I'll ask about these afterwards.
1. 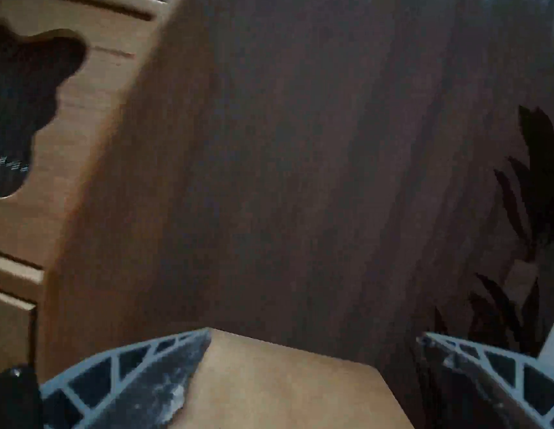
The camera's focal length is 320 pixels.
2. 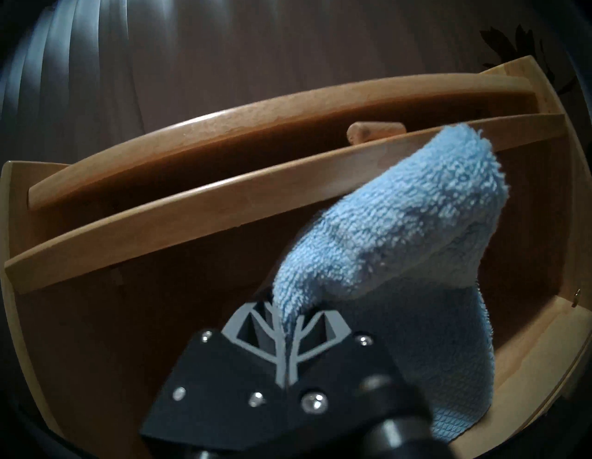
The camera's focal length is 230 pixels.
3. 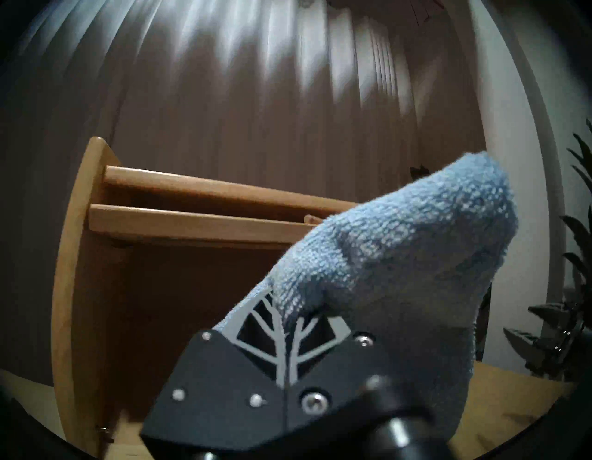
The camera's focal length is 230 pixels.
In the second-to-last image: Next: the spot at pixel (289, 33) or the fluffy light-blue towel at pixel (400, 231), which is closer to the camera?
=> fluffy light-blue towel at pixel (400, 231)
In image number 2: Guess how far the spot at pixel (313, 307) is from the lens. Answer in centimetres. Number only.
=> 9.8
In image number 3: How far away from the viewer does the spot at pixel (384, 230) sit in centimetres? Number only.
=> 9.1
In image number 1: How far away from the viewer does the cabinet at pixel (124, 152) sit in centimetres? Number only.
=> 22.1
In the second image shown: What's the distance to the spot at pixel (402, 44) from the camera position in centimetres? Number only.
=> 86.1
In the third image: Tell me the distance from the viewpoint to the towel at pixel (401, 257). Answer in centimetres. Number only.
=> 8.9
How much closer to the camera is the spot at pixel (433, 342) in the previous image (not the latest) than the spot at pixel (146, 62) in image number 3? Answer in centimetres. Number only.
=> 80.7
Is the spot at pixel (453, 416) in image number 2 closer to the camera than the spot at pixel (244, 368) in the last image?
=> no
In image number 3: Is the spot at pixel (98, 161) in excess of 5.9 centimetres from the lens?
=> yes
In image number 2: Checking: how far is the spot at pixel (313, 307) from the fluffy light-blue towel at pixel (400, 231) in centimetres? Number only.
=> 4.9
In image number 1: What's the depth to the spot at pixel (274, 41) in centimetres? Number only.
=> 104.5
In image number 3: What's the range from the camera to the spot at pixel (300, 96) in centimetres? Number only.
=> 126.6
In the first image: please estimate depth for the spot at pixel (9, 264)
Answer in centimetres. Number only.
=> 18.5
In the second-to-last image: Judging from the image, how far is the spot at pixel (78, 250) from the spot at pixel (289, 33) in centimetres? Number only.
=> 116.3
